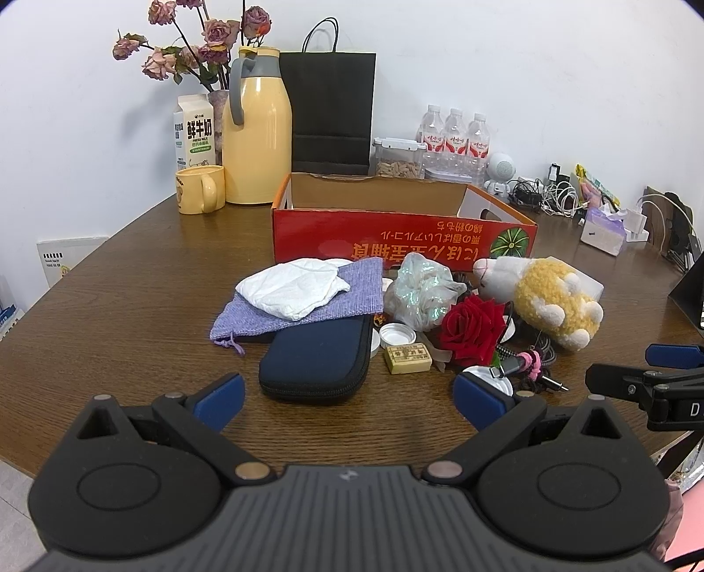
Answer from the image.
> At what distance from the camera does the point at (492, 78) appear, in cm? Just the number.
67.4
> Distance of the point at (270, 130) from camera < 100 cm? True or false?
True
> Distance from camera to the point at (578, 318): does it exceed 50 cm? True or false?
False
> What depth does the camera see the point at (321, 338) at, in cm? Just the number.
21.6
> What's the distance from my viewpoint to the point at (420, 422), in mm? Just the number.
198
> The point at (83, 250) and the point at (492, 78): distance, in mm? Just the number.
1379
